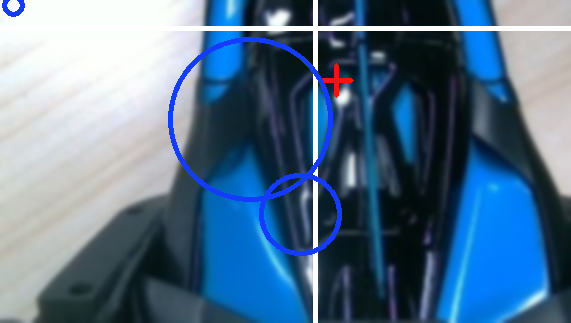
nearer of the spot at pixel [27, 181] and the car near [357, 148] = the car near [357, 148]
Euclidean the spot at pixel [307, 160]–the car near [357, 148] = 0.8 cm
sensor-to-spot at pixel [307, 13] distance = 8.7 cm
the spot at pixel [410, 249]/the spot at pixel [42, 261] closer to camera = the spot at pixel [410, 249]
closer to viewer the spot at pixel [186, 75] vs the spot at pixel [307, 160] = the spot at pixel [307, 160]
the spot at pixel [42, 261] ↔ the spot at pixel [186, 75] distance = 5.7 cm
